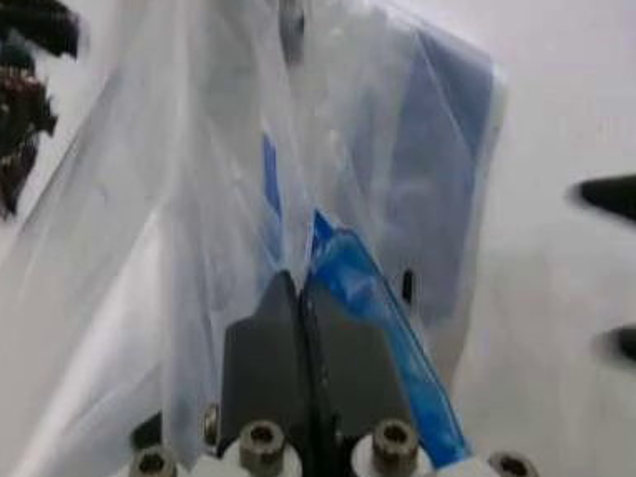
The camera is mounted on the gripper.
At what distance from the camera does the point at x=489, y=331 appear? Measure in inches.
13.5 inches.
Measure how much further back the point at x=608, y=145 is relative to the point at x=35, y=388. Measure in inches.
6.4 inches.
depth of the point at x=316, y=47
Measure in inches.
10.1 inches.
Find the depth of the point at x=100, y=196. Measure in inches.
8.4 inches.
